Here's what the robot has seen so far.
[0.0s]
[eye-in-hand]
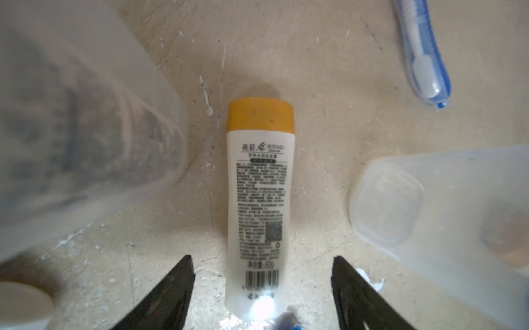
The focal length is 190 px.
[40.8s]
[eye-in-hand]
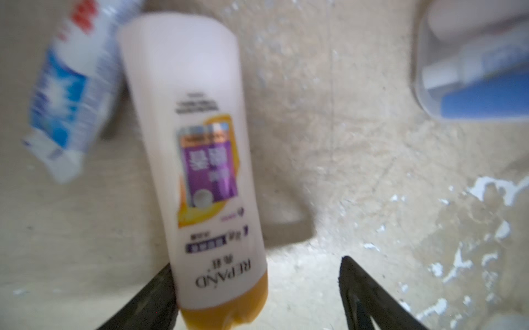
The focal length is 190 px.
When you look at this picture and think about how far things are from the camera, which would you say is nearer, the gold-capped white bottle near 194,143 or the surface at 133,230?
gold-capped white bottle near 194,143

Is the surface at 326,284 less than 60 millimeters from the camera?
No.

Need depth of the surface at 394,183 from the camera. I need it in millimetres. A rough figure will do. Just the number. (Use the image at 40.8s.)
116

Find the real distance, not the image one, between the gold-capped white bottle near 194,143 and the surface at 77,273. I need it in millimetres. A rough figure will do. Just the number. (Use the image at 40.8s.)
89

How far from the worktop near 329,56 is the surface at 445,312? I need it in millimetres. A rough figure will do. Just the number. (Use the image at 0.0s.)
222

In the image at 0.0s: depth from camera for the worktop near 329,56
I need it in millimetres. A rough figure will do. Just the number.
141

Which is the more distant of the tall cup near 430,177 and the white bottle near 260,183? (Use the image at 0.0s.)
tall cup

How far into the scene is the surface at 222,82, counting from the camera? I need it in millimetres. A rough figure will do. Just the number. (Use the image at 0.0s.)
126

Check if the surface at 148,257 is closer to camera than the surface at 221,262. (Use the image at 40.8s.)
No.

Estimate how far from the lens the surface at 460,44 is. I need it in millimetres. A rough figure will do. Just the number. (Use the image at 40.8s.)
87

